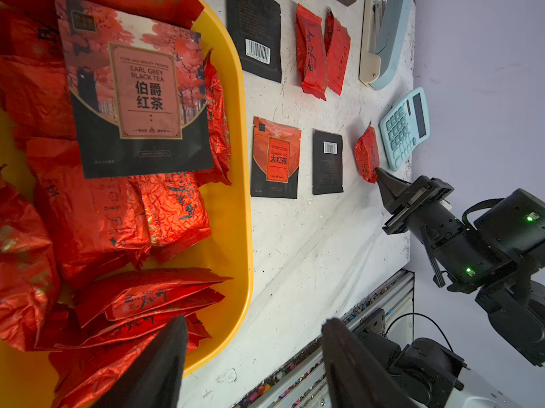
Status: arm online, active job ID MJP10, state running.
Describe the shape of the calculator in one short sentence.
It is rectangular with rounded corners.
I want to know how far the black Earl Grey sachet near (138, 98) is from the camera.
13.6 cm
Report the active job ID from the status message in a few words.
Job ID MJP10
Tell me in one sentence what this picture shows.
A robot arm is reaching over a white table with tea packets, a calculator and a stapler, beside a yellow bin full of red shiny packets.
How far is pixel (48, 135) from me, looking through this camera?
12.8 cm
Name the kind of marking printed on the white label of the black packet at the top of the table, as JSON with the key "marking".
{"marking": "barcode"}
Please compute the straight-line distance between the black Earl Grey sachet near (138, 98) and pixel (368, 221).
44.9 cm
